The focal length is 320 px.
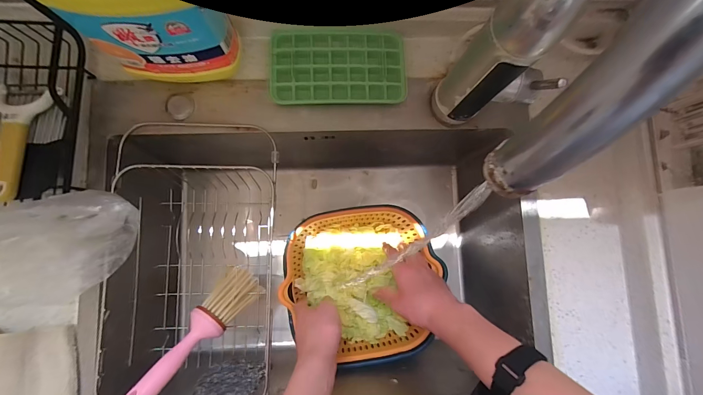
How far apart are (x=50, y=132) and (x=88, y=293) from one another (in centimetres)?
19.9

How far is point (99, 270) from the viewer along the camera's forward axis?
0.388m

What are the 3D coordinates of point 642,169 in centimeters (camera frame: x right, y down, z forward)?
(37.9, -3.6, 41.5)

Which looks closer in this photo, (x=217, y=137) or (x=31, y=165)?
(x=31, y=165)

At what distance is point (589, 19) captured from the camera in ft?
1.422

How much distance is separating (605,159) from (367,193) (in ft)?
1.244

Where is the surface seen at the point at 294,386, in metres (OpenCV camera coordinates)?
(-0.059, 0.195, 0.329)

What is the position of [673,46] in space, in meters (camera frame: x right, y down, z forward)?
(0.081, -0.038, 0.080)

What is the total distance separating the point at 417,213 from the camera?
62.5 centimetres

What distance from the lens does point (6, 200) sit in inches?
13.74

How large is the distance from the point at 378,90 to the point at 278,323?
452mm

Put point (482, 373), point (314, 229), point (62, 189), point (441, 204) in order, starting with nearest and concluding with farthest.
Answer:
point (482, 373), point (62, 189), point (314, 229), point (441, 204)

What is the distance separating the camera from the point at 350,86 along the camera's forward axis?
1.395 feet

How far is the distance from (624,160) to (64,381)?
752 millimetres

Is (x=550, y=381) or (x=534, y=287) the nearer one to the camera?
(x=550, y=381)

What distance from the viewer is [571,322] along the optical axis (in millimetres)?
427

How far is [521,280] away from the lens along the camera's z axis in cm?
44.2

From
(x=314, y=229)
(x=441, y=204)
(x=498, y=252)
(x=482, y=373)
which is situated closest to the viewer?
(x=482, y=373)

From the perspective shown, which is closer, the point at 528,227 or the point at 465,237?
the point at 528,227

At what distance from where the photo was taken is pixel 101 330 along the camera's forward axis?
0.390 meters

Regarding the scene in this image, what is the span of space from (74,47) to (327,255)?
44.3 centimetres

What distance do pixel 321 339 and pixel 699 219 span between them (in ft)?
1.492

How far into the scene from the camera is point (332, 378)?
13.98 inches
